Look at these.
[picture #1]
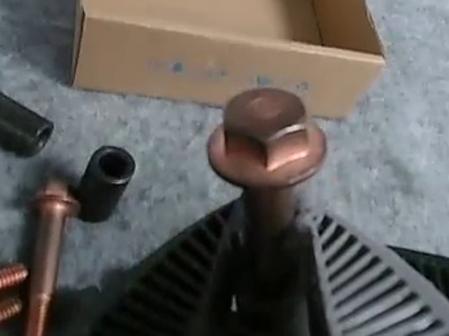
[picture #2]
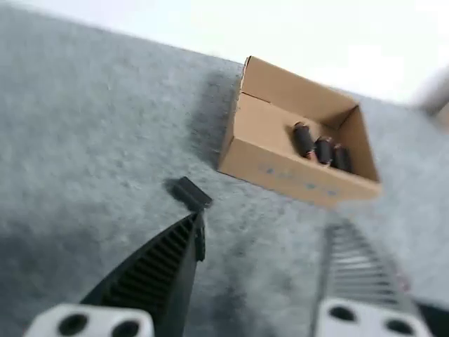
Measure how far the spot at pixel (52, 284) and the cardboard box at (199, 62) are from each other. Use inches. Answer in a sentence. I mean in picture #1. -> The Euclidean distance from the spot at pixel (52, 284) to the cardboard box at (199, 62) measures 4.6 inches.
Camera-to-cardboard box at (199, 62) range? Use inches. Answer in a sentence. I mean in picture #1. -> The cardboard box at (199, 62) has a depth from the camera of 10.8 inches.
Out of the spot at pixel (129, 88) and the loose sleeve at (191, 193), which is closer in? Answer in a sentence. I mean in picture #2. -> Measured from the camera, the closer of the spot at pixel (129, 88) and the loose sleeve at (191, 193) is the loose sleeve at (191, 193).
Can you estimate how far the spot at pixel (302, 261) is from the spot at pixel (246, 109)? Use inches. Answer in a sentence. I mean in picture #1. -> The direct distance between the spot at pixel (246, 109) and the spot at pixel (302, 261) works out to 1.4 inches.
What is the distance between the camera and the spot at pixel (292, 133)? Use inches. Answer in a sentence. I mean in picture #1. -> The camera sees the spot at pixel (292, 133) at a depth of 3.9 inches.
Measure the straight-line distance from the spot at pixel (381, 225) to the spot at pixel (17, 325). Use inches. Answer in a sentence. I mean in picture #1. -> As the crow flies, the spot at pixel (381, 225) to the spot at pixel (17, 325) is 6.5 inches.
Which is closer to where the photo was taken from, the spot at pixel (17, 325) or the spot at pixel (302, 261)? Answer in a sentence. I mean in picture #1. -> For the spot at pixel (17, 325) versus the spot at pixel (302, 261), closer to the camera is the spot at pixel (302, 261).
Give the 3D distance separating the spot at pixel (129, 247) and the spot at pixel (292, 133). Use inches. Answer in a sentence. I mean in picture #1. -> The spot at pixel (129, 247) and the spot at pixel (292, 133) are 6.2 inches apart.
